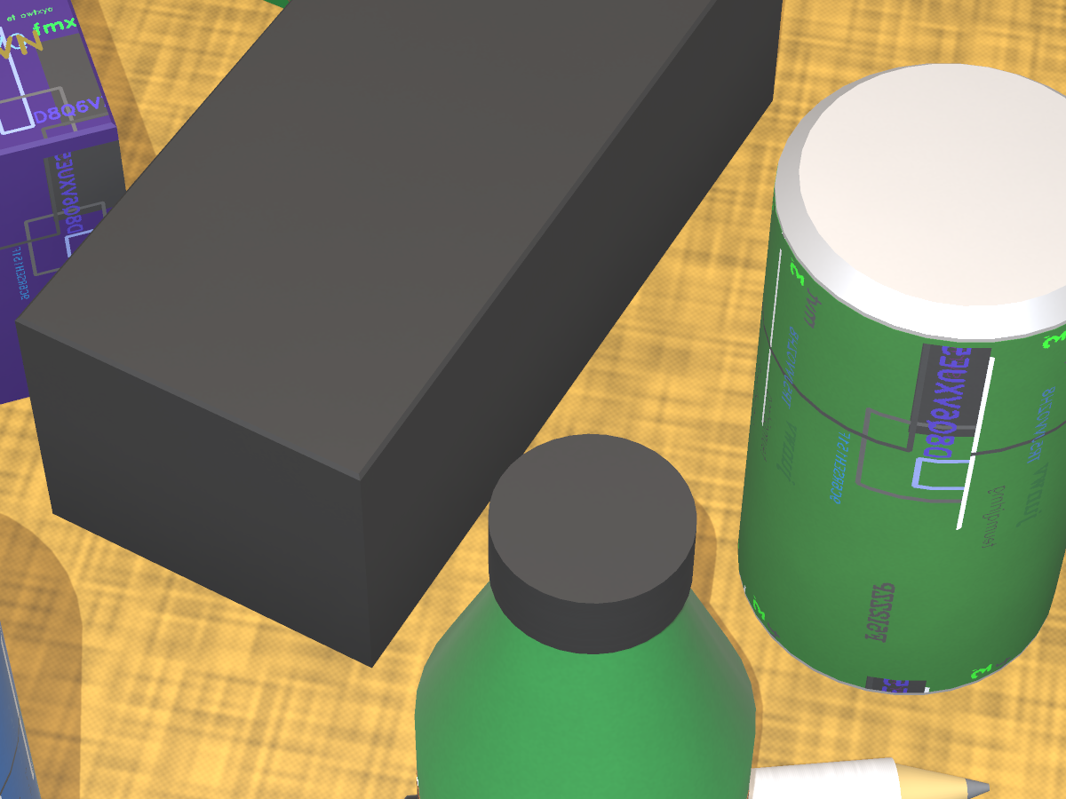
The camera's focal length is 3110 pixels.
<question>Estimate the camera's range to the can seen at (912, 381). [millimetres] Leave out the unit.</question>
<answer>547</answer>
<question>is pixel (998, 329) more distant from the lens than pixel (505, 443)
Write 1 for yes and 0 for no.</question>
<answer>0</answer>
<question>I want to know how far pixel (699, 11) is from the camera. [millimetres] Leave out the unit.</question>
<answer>658</answer>
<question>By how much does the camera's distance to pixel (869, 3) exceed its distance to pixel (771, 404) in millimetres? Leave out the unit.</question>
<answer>166</answer>
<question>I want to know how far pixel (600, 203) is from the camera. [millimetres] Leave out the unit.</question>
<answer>645</answer>
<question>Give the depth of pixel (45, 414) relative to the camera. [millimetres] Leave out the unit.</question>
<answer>626</answer>
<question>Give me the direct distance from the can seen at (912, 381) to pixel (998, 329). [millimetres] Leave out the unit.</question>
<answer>20</answer>
